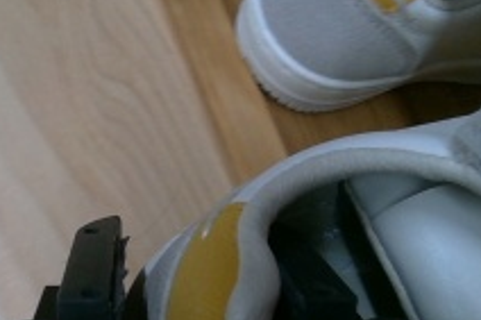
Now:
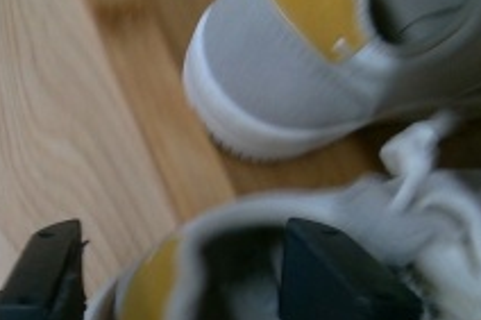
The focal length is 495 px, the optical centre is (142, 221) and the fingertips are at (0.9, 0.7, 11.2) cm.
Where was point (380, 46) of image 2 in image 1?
out of view
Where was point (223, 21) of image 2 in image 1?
out of view
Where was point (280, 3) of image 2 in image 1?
out of view
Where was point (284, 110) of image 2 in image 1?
[334, 59]
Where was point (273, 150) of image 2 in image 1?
[318, 101]
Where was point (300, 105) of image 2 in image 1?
[350, 55]
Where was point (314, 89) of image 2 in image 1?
[365, 39]
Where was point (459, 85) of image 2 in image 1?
out of view
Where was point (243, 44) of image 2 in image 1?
out of view
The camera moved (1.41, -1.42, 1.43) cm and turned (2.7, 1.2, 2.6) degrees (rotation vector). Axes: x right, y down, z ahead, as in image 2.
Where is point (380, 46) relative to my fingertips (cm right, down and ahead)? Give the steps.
In image 1: out of view, so can't triangulate
Depth by eye ~ 12.9 cm
Right of the camera = (x - centre x) * depth / focal length = (380 - 142) * 12.9 / 495 = 6.2 cm
Down from the camera = (y - centre y) * depth / focal length = (46 - 221) * 12.9 / 495 = -4.6 cm
From the fingertips = (right, down, depth) - fingertips = (6.2, -4.6, 12.9) - (0.9, 0.7, 11.2) = (5.3, -5.3, 1.7) cm
Is that point where the fingertips would close? no
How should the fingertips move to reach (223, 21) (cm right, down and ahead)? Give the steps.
In image 1: out of view, so can't triangulate
Depth by eye ~ 15.1 cm
Right of the camera = (x - centre x) * depth / focal length = (223 - 142) * 15.1 / 495 = 2.5 cm
Down from the camera = (y - centre y) * depth / focal length = (21 - 221) * 15.1 / 495 = -6.1 cm
From the fingertips = (right, down, depth) - fingertips = (2.5, -6.1, 15.1) - (0.9, 0.7, 11.2) = (1.6, -6.8, 3.9) cm
Is that point where the fingertips would close? no
